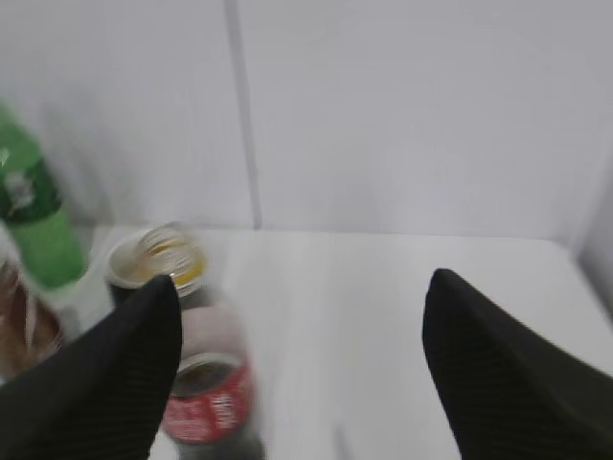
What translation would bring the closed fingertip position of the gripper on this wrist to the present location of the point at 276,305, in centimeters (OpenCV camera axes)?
(-3.1, 6.6, 34.3)

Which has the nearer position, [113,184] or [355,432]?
[355,432]

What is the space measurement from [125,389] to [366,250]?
1.491ft

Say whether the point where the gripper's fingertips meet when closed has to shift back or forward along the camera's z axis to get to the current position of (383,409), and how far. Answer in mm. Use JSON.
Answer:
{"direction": "forward", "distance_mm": 247}

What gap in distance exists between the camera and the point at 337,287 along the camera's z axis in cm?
48.2

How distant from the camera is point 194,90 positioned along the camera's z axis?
509mm

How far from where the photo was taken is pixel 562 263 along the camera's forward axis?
1.668ft

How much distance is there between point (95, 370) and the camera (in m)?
0.077

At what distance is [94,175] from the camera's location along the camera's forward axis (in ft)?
1.900

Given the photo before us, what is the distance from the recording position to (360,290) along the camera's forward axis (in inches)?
18.80

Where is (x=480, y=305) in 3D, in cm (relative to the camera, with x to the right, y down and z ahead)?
(3.6, 1.9, 9.9)

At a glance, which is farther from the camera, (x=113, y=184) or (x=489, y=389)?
(x=113, y=184)

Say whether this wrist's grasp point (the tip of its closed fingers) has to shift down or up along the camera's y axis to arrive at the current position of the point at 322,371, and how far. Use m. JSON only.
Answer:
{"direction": "down", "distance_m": 0.108}

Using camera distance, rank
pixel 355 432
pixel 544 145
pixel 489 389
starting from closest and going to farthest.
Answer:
pixel 489 389
pixel 355 432
pixel 544 145

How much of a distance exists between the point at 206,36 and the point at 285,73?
86 millimetres

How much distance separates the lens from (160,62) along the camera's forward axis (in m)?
0.495

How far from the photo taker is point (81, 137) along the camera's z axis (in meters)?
0.549

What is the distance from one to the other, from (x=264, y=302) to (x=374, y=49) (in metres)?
0.273

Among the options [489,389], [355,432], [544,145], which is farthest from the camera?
[544,145]

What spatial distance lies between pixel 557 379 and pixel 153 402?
80 mm

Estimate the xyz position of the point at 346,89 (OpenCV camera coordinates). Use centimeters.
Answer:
(3.9, -12.8, 49.0)

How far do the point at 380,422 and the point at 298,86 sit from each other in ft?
1.075

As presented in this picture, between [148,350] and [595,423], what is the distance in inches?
3.15

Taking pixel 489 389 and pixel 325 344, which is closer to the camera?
pixel 489 389

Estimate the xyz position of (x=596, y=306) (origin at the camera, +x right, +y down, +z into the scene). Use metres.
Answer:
(0.278, 0.090, 0.458)

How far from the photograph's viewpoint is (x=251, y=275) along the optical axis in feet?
1.639

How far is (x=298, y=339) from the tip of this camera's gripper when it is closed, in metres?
0.319
